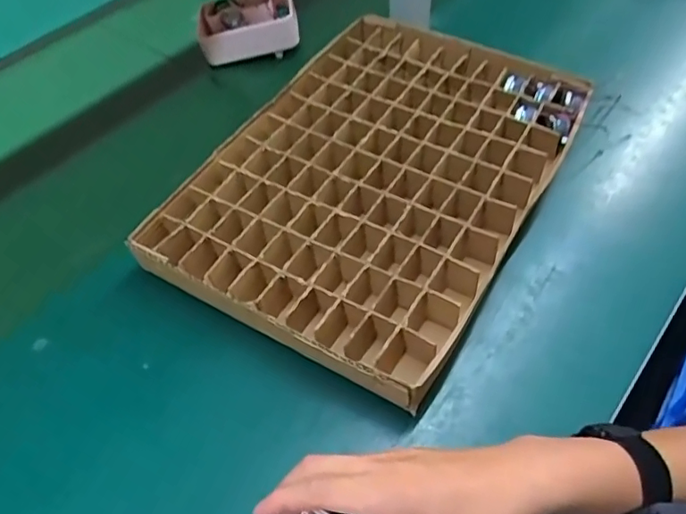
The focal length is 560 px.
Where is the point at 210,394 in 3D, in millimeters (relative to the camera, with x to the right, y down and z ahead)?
(-115, 120, 483)

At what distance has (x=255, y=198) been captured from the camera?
0.523 meters

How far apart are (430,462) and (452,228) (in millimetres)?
225

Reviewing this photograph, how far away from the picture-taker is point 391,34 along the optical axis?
679mm

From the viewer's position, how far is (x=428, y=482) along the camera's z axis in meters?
0.322

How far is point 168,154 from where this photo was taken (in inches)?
31.13

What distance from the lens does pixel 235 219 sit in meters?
0.512

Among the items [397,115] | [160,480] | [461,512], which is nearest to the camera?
[461,512]

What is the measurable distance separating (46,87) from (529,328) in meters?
0.764

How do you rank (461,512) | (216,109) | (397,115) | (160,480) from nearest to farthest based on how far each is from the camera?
(461,512) → (160,480) → (397,115) → (216,109)

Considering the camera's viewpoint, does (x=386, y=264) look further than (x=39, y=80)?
No

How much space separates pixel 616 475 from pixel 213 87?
25.43 inches

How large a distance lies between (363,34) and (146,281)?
1.374 feet

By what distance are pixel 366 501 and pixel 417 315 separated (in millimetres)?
175

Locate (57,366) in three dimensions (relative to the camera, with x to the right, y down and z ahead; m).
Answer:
(-0.247, 0.095, 0.484)

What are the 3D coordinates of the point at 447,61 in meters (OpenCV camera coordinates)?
(0.125, -0.235, 0.671)

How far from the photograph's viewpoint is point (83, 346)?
49.0 cm

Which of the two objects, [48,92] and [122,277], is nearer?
[122,277]

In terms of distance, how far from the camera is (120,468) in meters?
0.469

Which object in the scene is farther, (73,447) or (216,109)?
(216,109)

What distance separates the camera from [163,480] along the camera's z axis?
46.6cm

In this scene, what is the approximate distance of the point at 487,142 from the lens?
56.2 cm

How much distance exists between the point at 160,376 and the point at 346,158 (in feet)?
0.894
